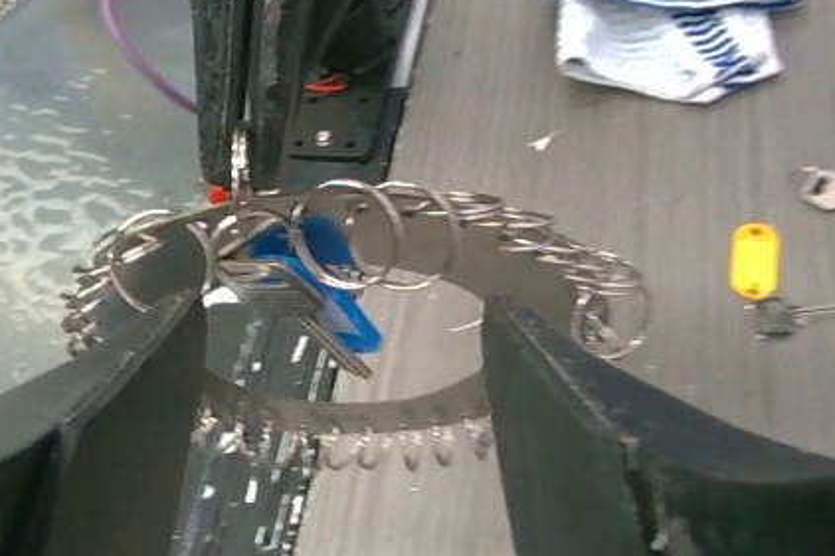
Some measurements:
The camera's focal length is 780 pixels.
**Where, right or left, would the yellow tag at (756,248) be in a top-bottom flipped copy of the picture?**
right

**Suppose wrapping paper unrolled sideways across the frame reached the blue tag at (345,317) first and the yellow tag at (756,248) second. Which edge, right or left, did it start at?**
left

